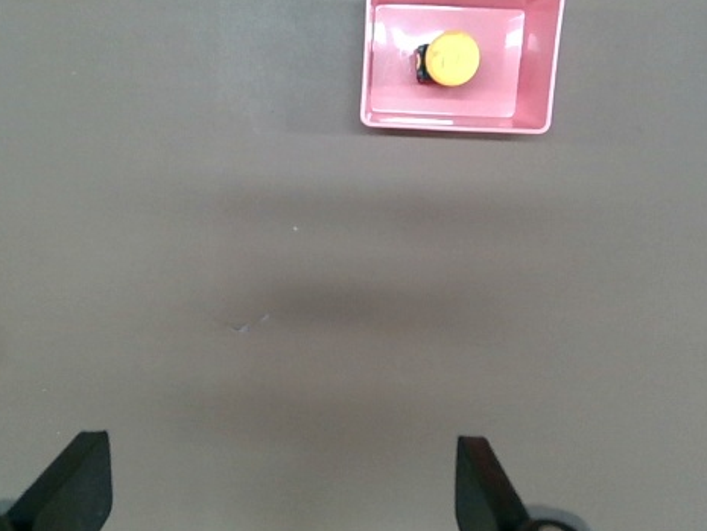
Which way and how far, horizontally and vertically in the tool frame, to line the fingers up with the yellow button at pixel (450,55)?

right 4.0 in, up 6.3 in

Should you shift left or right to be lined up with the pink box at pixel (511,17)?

right

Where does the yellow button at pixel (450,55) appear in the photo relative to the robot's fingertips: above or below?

above

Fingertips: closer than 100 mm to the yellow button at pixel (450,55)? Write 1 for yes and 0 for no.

0

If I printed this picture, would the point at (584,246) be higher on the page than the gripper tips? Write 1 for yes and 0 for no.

1

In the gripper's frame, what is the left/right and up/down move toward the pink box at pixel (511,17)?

right 6.6 in, up 8.0 in

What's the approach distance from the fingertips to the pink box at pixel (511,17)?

roughly 13.9 in

